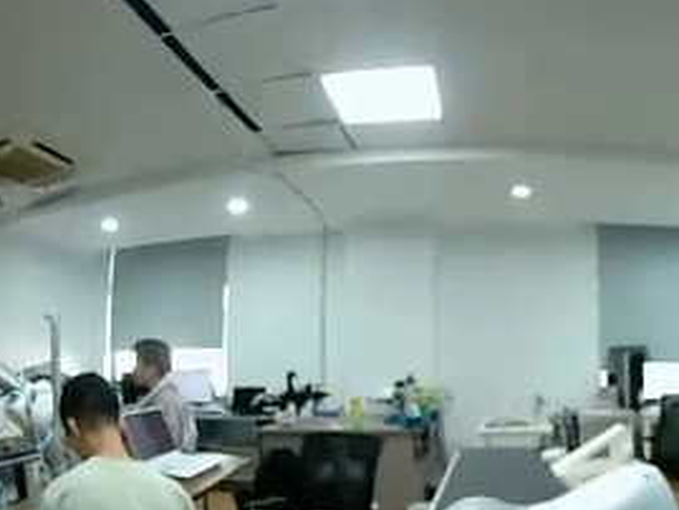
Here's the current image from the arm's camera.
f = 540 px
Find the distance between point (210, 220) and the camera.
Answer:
Roughly 501.8 centimeters.
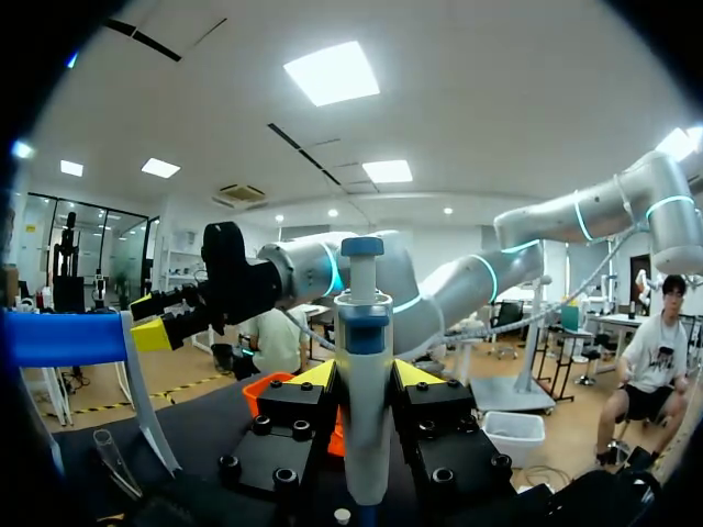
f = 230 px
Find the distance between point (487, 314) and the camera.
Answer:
Roughly 415.2 centimeters.
